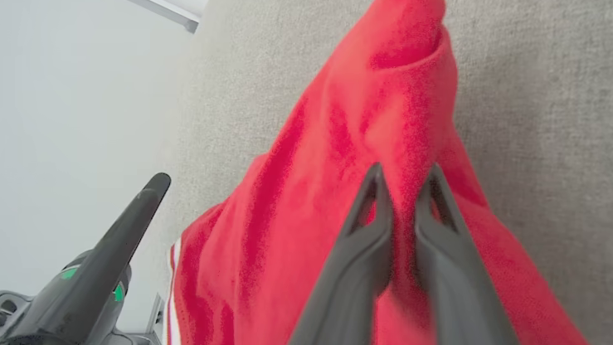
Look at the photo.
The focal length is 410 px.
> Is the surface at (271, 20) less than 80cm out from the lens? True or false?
True
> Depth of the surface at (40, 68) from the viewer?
111.0cm
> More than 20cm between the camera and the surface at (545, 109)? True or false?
False
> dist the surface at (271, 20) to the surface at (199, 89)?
16.4cm
